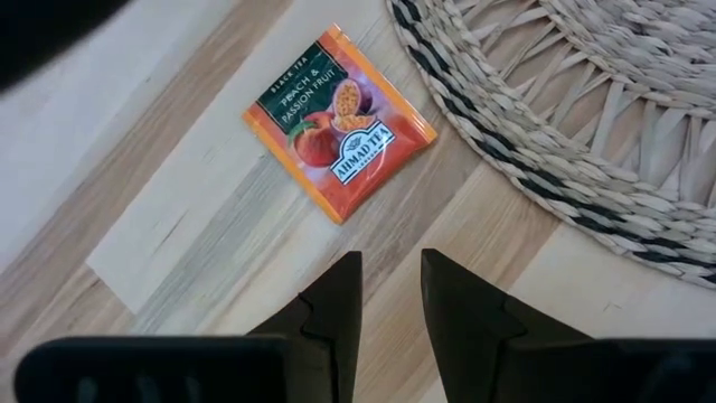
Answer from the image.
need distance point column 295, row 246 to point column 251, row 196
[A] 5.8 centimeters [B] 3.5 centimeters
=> [B] 3.5 centimeters
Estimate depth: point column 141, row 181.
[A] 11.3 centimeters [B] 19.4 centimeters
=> [B] 19.4 centimeters
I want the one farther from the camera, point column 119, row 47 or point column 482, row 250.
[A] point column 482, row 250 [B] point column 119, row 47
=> [B] point column 119, row 47
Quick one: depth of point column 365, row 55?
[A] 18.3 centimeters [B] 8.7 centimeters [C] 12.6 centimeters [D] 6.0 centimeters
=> [A] 18.3 centimeters
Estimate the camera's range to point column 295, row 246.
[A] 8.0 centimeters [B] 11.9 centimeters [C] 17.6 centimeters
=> [C] 17.6 centimeters
